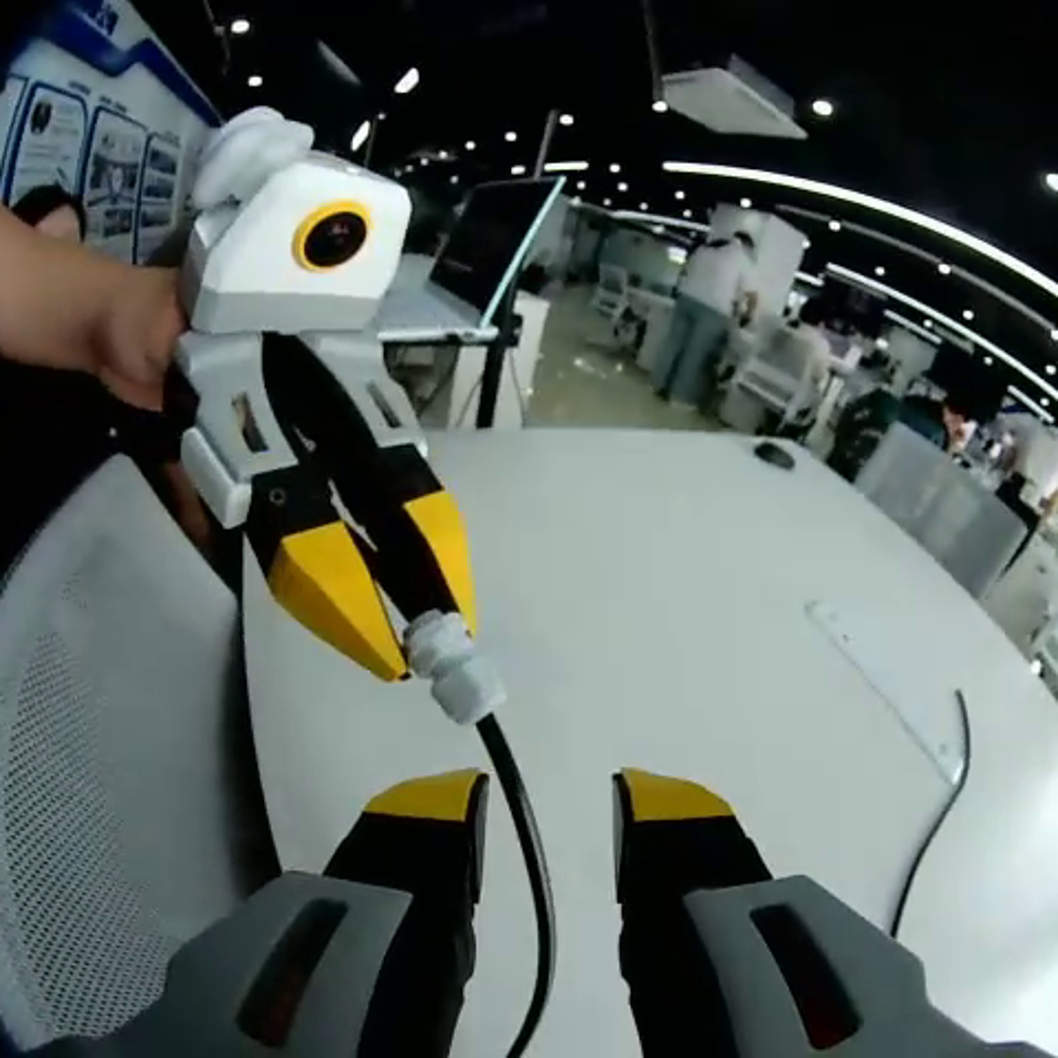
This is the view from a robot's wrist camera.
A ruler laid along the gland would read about 32mm.
